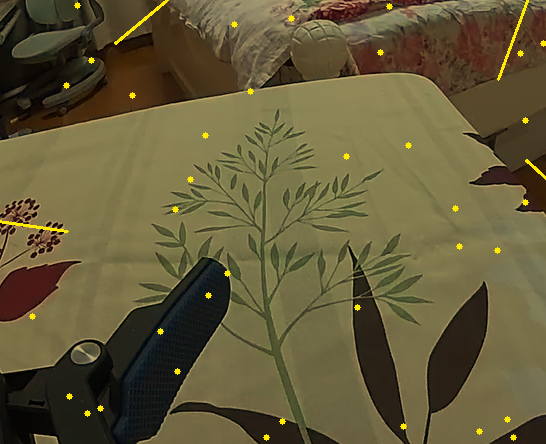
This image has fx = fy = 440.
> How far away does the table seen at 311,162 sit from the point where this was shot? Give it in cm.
37.0 centimetres.
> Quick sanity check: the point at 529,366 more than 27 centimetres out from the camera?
No.
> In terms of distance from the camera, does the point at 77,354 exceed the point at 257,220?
No.
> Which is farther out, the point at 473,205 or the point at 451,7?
The point at 451,7.
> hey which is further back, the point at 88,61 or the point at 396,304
The point at 88,61.
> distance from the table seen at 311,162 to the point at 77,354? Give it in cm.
30.7 centimetres.
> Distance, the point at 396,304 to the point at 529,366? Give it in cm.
8.6 centimetres.
